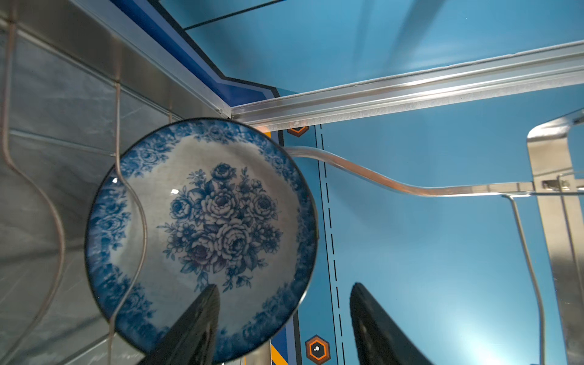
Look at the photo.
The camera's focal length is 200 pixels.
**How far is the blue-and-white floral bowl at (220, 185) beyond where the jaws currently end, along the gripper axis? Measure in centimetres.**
roughly 6.9 centimetres

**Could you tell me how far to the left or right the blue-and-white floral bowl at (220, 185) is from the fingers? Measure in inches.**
left by 1.9 inches

